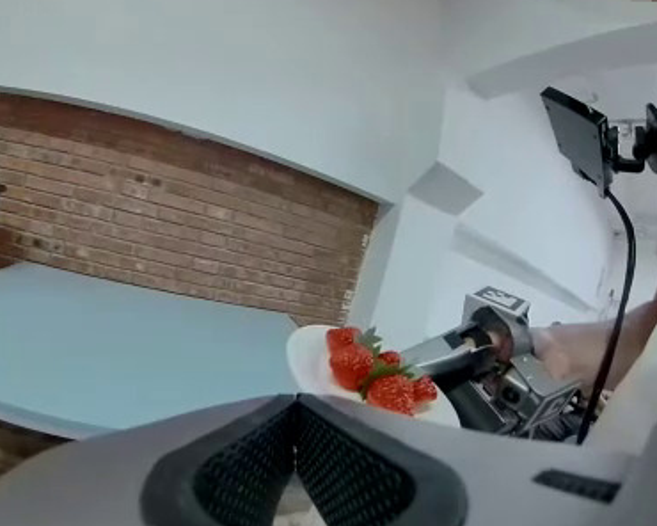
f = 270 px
Which one is less deep in the scene, the table seen at <63, 333> or the brick wall seen at <116, 198>?
A) the brick wall
B) the table
-> B
Which one is less deep in the scene, the spot at pixel <208, 144> or the spot at pixel <205, 382>?
A) the spot at pixel <205, 382>
B) the spot at pixel <208, 144>
-> A
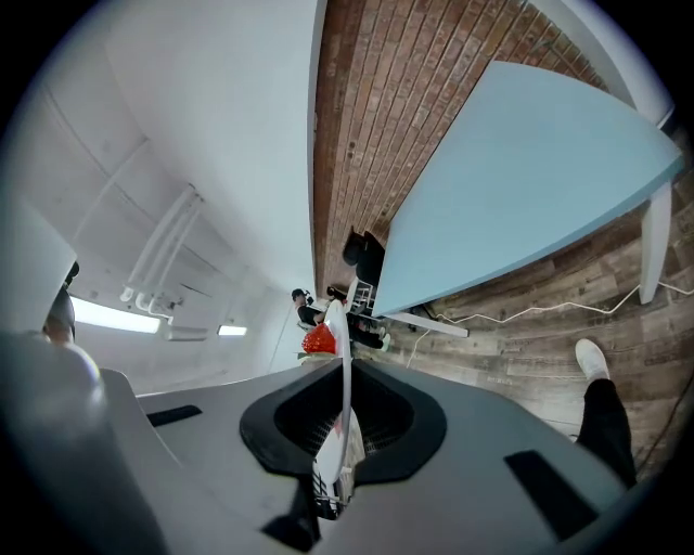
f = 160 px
Which one is less deep in the scene, the spot at pixel <378, 168> or the spot at pixel <419, 228>?
A) the spot at pixel <378, 168>
B) the spot at pixel <419, 228>
-> B
Which one is less deep in the scene, the spot at pixel <383, 194> or the spot at pixel <259, 360>?
A) the spot at pixel <383, 194>
B) the spot at pixel <259, 360>
-> A
